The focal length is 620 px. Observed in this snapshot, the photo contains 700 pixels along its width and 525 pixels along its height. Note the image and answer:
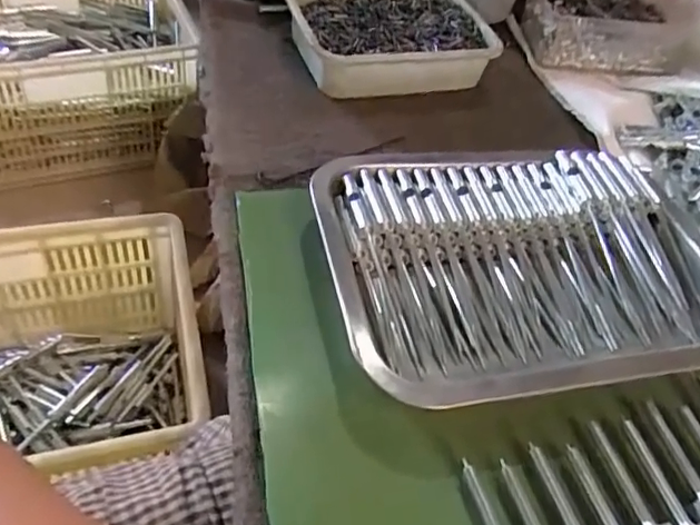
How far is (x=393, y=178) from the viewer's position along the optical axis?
41.2 centimetres

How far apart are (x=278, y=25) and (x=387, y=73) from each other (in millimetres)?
134

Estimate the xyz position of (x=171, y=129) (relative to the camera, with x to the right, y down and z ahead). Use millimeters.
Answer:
(-321, -242, 1125)

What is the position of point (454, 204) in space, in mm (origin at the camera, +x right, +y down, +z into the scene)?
(69, -39, 405)

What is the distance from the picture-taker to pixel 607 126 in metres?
0.529

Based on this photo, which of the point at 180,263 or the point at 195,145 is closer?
the point at 180,263

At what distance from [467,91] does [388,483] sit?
0.366m

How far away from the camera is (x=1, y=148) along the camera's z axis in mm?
1052

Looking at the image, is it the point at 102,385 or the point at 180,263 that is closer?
the point at 180,263

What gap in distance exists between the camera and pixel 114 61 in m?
1.010

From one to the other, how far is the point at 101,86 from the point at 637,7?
822mm

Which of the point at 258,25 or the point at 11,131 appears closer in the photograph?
the point at 258,25

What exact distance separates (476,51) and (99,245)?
1.778 ft

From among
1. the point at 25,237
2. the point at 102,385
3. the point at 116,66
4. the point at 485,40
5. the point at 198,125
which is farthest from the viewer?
the point at 198,125

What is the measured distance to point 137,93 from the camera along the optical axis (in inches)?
42.55

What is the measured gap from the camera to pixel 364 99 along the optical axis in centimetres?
52.7

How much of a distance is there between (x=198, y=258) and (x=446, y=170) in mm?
717

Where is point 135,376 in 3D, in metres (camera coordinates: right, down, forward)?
(-0.298, 0.157, 0.887)

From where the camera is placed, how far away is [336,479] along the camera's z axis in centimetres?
32.9

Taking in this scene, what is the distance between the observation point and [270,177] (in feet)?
1.474

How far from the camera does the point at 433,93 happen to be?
54.6 cm

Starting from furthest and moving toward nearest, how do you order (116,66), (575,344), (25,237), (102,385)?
(116,66), (102,385), (25,237), (575,344)

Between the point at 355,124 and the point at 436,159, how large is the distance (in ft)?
0.353
